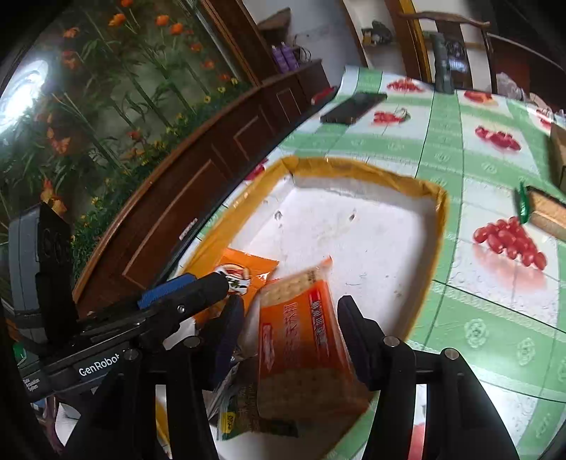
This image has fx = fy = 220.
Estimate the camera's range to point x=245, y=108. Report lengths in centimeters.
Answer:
103.6 centimeters
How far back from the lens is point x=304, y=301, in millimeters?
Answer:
147 millimeters
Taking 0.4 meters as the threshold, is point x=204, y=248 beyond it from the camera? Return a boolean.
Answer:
false
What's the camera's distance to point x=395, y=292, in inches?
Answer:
5.9 inches
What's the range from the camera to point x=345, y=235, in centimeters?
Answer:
20.0 centimeters
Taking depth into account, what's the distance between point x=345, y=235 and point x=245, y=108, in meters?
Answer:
1.162 meters
